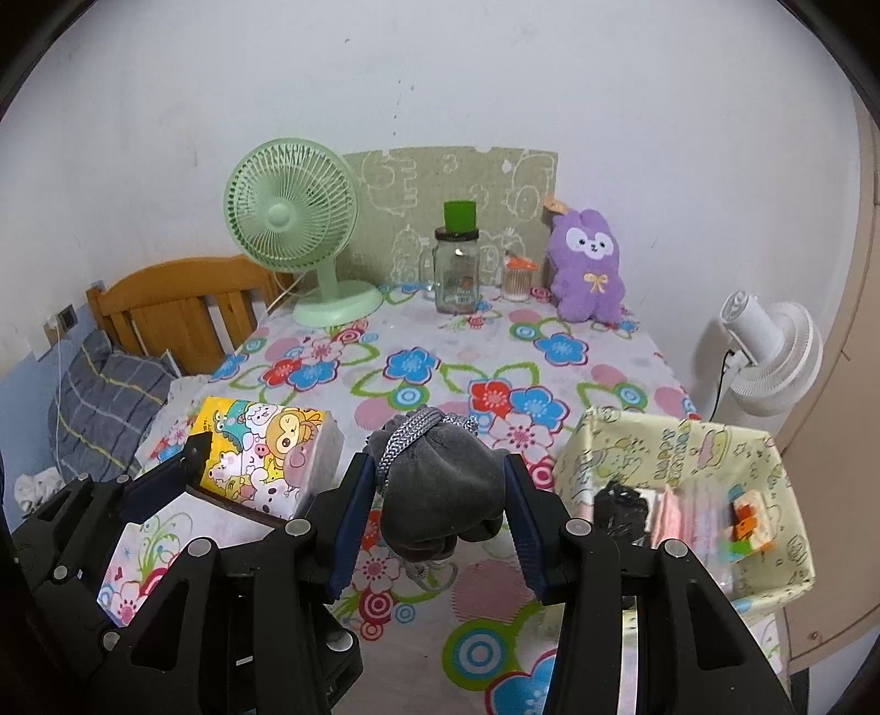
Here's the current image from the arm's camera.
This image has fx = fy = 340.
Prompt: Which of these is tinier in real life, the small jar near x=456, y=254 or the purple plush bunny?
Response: the small jar

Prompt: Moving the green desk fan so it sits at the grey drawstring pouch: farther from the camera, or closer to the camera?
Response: closer

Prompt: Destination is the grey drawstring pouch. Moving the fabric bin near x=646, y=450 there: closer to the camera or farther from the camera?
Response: closer

